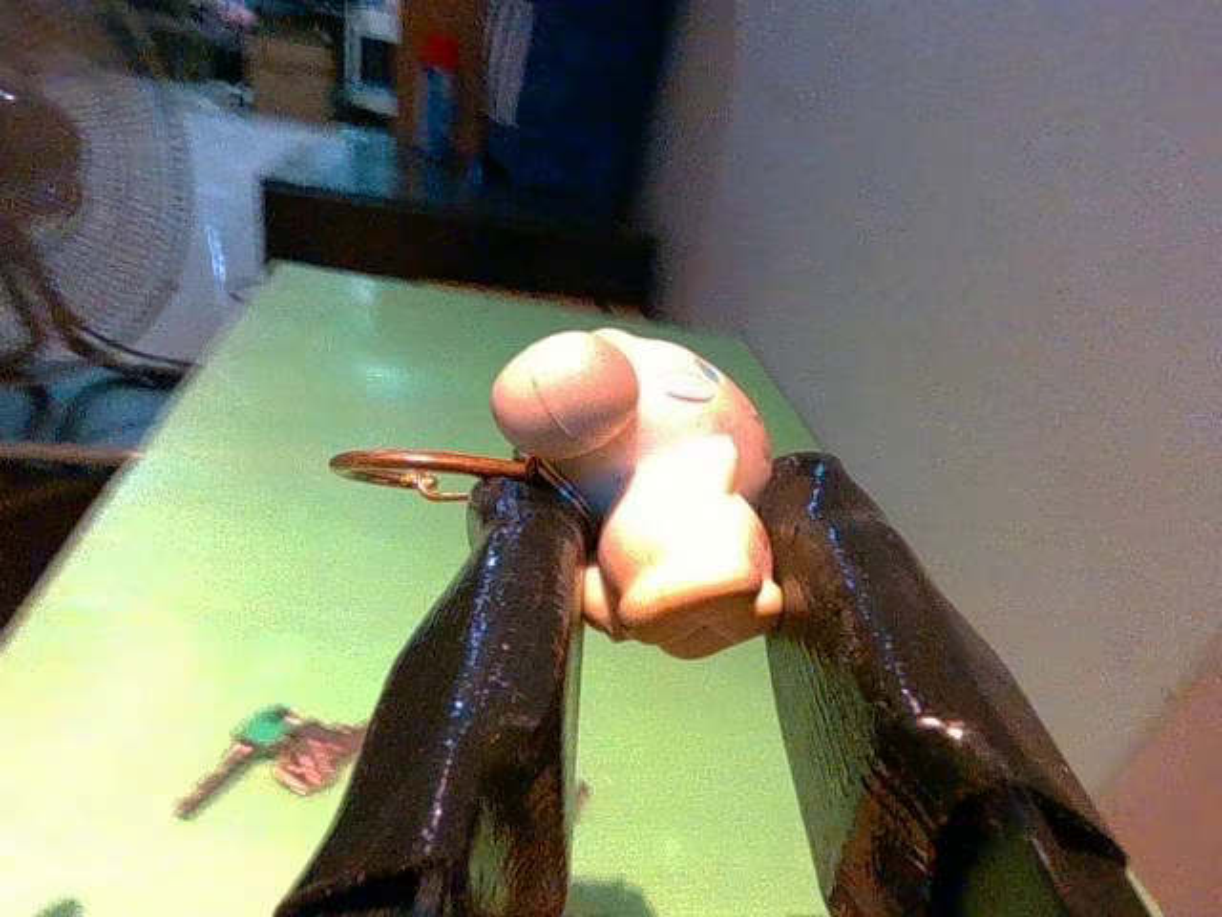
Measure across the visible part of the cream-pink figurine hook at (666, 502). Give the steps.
Physical size ≈ 4.0 cm
Edge pixels: (589, 333), (731, 644)
Apparent size = sqrt((731 - 589)^2 + (644 - 333)^2) = 342 px
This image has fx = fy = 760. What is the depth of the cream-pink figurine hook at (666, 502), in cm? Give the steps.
Distance = focal length * physical size / apparent size = 760 * 4.0 / 342 = 8.9 cm
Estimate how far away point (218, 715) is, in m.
0.266
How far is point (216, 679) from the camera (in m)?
0.279
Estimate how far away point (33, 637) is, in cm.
27.7
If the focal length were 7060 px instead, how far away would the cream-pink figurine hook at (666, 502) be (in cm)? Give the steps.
Distance = focal length * physical size / apparent size = 7060 * 4.0 / 342 = 82.6 cm
